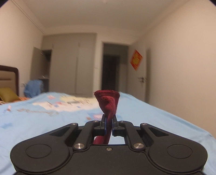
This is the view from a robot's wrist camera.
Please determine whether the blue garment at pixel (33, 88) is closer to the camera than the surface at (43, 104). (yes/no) No.
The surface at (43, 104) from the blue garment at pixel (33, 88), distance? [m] They're about 1.649 metres apart.
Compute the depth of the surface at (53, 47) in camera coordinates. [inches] It's roughly 99.1 inches from the lens.
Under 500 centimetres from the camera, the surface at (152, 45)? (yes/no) Yes.
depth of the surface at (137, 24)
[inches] 93.8 inches.
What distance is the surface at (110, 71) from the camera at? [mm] 4336 millimetres.
